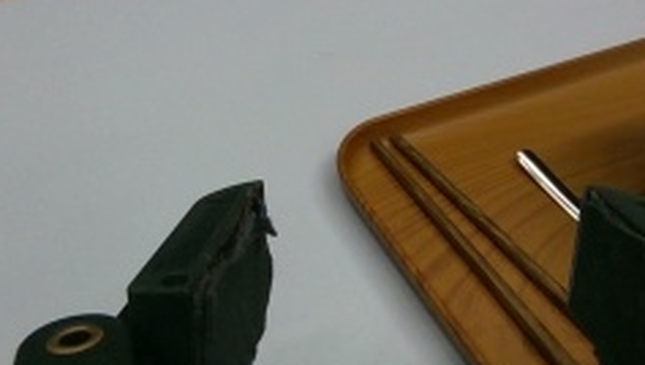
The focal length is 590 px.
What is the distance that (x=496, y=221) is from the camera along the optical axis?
0.788 ft

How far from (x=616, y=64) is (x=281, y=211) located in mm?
211

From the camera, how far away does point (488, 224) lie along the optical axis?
23.5 centimetres

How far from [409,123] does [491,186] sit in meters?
0.052

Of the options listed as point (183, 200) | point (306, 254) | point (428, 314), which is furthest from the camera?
point (183, 200)

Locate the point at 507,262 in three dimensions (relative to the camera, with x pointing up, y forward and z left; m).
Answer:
(-0.031, 0.223, -0.072)

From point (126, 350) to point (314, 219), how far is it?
17.9cm

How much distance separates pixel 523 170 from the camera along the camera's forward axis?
0.864 feet

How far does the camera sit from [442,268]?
22.3 cm

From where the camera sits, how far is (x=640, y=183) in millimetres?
255

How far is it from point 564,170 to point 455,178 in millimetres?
51

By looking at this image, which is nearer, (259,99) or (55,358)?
(55,358)

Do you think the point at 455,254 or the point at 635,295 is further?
the point at 455,254

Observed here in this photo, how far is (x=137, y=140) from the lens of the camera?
29.1 cm

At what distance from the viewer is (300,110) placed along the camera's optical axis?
12.05 inches

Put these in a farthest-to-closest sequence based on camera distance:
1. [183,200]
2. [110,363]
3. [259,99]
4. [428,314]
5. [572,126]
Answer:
[259,99]
[572,126]
[183,200]
[428,314]
[110,363]

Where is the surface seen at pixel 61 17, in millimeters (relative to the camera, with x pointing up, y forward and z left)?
(101, 382, 160)

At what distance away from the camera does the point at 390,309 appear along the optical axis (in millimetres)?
213

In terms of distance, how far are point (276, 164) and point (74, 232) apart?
89mm

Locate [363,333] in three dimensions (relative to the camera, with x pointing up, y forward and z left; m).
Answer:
(-0.053, 0.205, -0.015)

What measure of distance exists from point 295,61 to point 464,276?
0.571 feet

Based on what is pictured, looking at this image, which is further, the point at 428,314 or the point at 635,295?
the point at 428,314

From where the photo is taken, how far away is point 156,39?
1.183 ft
